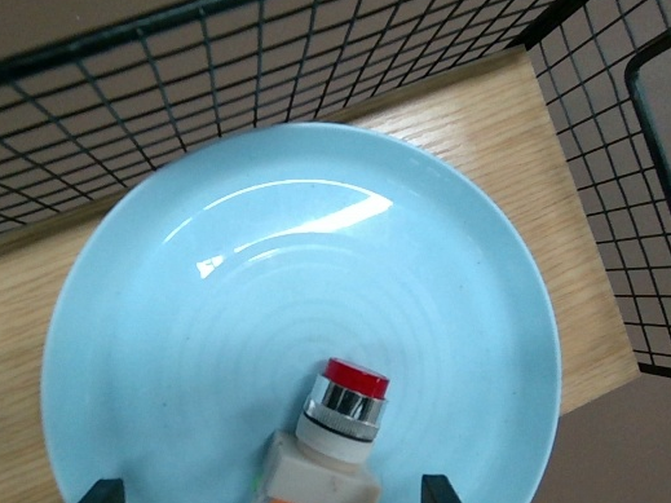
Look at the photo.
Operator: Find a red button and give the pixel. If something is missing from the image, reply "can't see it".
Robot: 323,481
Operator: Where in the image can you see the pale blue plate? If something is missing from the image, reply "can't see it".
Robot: 278,268
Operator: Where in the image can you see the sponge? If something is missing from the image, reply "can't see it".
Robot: can't see it
